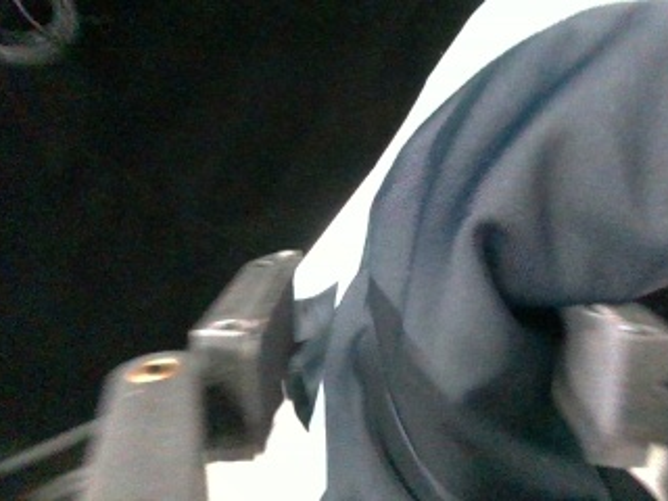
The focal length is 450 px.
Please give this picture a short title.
Gripper fingers and folded dark cloth
Could you estimate how far point (621, 395) is from the camera? No need to be exact.
Approximately 7 cm.
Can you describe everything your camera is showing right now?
A piece of dark blue-grey fabric lies in folds on the right, close to my grey gripper fingers. There is a bright white surface beneath it, and the upper left is mostly black, with a pale, curved, blurry shape in the corner. The picture is a little blurry overall.
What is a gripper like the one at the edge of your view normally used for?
It is used for grasping, holding and moving objects.
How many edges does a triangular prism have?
A triangular prism has nine edges.
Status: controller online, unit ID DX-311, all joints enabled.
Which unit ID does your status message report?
The status message reports unit ID DX-311.
